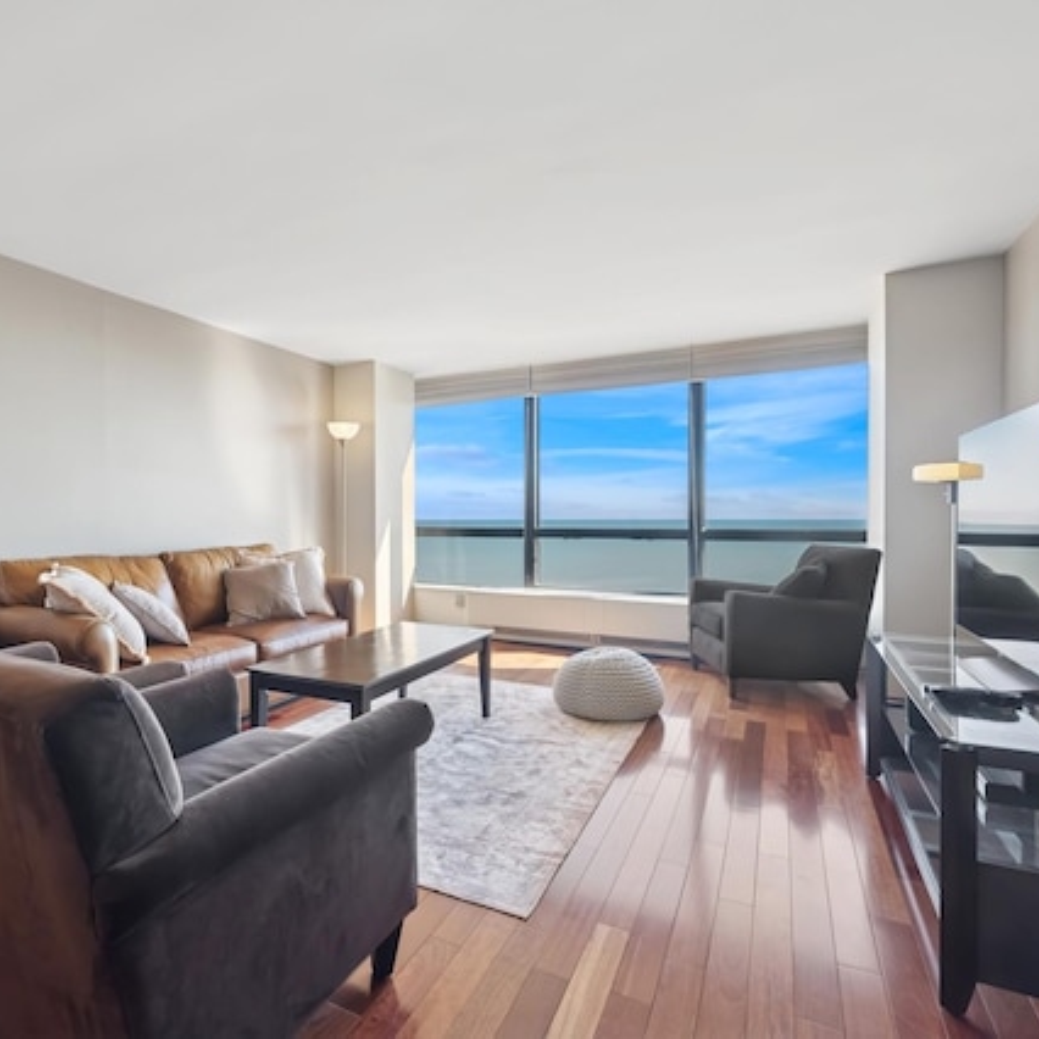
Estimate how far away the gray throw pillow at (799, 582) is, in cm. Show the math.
Opposite edges: (773, 588), (824, 588)
Real span ≈ 29.2 cm
Apparent span = 824 − 773 = 51 px
Focal length ≈ 630 px
Distance from the camera = focal length × real span / apparent span = 630 × 29.2 / 51 = 360.7 cm
